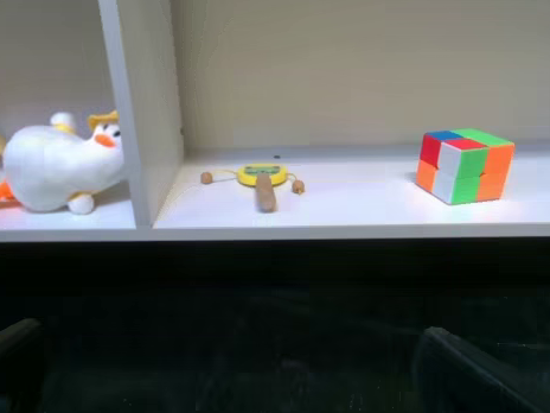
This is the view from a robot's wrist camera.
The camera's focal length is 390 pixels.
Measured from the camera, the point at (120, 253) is 0.421 meters away.
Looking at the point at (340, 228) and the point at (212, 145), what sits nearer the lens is the point at (340, 228).
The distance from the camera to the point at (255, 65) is 0.443 meters.
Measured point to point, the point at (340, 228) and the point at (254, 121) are 0.209 meters apart.
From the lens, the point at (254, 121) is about 0.470 meters away.
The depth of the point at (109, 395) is 0.265 meters.
